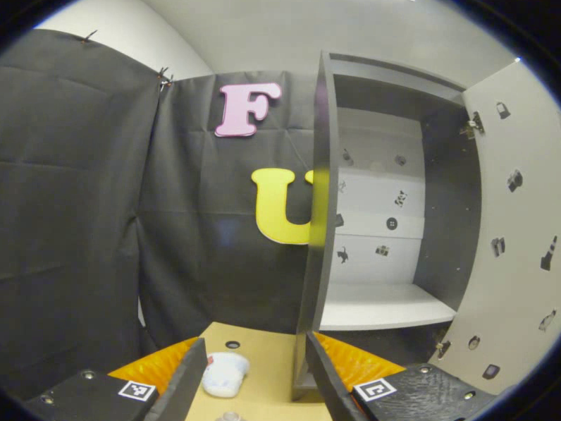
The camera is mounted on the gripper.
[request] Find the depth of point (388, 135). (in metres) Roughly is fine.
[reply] 0.64 m
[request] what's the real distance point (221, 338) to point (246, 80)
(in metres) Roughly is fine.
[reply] 1.30 m
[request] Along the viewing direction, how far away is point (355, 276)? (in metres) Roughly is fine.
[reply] 0.64 m
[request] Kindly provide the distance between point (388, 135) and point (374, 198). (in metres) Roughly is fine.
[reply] 0.25 m
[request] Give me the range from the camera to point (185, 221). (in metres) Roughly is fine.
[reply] 0.83 m
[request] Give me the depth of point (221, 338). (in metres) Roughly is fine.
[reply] 0.72 m
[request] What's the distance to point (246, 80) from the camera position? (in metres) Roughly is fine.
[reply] 0.92 m
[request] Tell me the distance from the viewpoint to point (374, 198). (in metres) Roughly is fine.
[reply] 0.64 m
